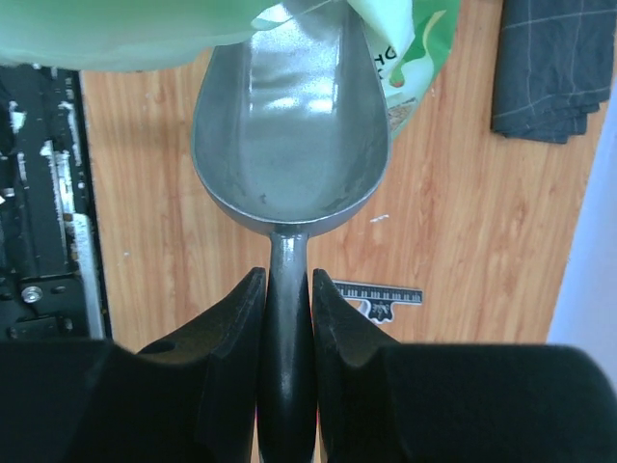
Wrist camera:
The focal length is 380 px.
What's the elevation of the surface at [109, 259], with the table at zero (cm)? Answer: 0.0
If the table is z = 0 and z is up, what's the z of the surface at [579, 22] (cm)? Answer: 2.6
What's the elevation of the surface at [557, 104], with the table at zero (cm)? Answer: 1.7
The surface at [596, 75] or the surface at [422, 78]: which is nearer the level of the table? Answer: surface at [596, 75]
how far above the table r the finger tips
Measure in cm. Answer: 22.6
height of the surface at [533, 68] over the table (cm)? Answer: 2.5
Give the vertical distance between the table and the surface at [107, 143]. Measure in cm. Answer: 0.0
